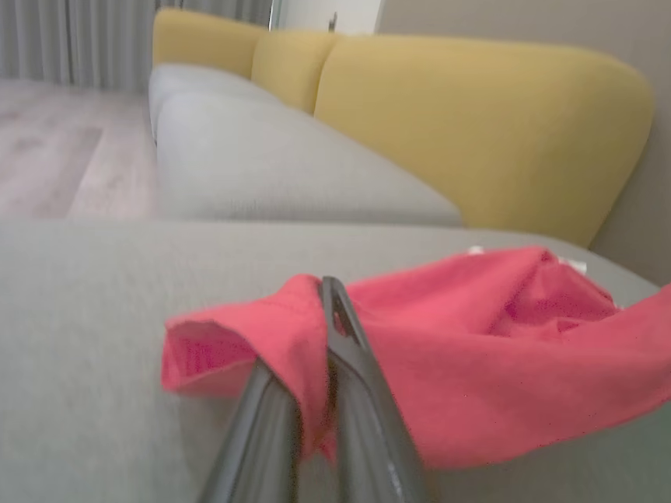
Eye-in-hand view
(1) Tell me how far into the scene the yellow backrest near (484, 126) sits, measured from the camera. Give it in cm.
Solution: It's about 81.4 centimetres away.
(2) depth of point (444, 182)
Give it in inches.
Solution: I'd say 35.7 inches.
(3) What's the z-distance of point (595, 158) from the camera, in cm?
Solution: Point (595, 158) sits about 74.6 centimetres away.
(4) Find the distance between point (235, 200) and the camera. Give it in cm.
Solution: 57.7 centimetres or so.
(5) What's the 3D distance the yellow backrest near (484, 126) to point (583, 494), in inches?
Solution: I'd say 29.4 inches.
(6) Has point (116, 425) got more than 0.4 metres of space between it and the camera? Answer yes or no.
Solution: No
